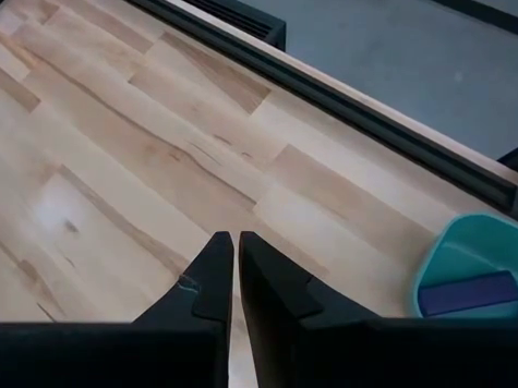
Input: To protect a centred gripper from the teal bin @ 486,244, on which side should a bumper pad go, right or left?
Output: Right.
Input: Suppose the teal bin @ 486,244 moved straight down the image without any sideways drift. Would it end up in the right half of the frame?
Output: Yes.
